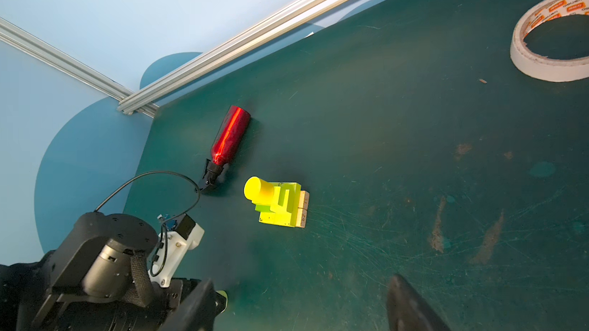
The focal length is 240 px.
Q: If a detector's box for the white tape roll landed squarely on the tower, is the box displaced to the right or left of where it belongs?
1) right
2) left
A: 2
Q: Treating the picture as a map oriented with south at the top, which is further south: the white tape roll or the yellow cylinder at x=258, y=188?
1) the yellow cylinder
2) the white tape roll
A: 2
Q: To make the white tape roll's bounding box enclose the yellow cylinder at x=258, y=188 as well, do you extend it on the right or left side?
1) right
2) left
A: 2
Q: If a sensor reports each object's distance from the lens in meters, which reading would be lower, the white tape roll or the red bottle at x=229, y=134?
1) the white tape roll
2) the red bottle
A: 1
